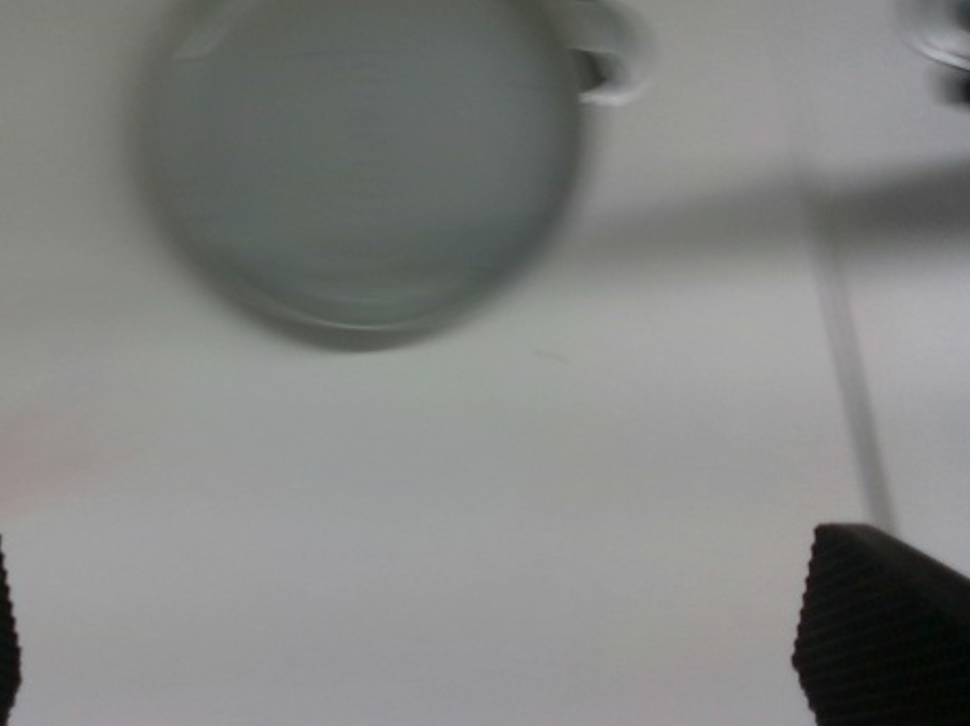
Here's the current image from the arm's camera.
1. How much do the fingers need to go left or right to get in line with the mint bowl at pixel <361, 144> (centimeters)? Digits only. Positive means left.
1.2
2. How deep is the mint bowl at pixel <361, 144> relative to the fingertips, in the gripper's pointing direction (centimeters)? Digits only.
31.1
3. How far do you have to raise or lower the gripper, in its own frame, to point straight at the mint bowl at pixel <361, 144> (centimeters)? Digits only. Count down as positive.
-1.4
